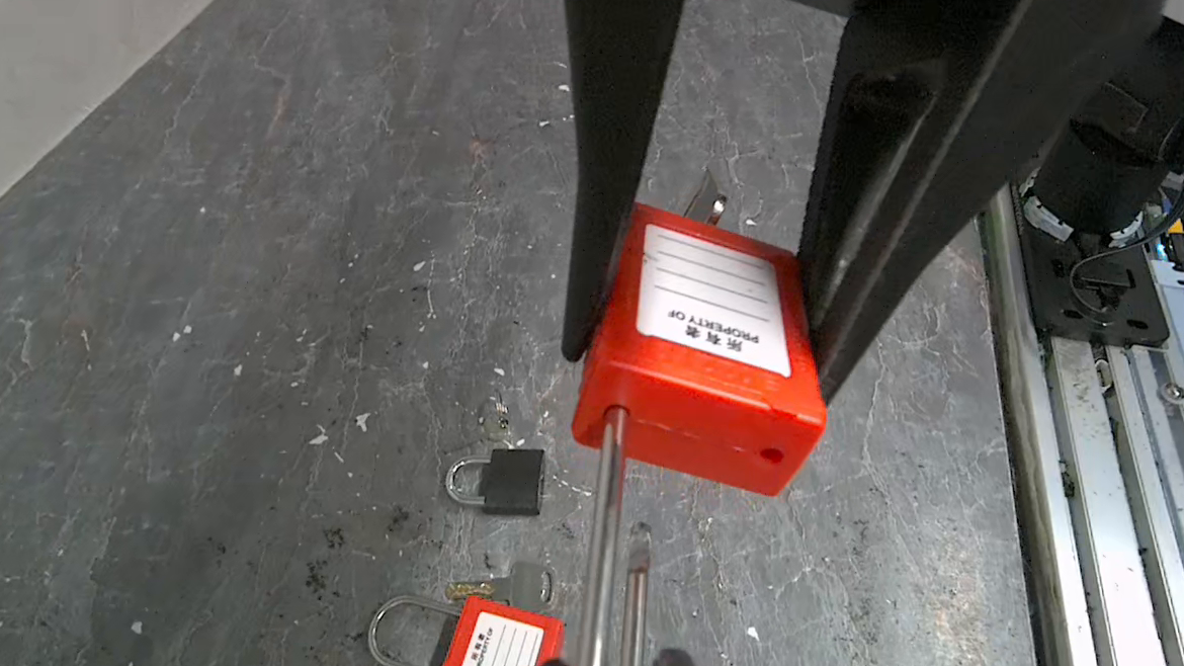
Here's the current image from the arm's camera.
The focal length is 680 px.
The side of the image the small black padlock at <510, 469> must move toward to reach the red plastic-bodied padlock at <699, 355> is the right.
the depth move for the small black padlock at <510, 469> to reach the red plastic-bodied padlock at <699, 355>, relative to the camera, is closer
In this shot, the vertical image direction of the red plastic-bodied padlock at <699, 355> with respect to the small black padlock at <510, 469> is up.
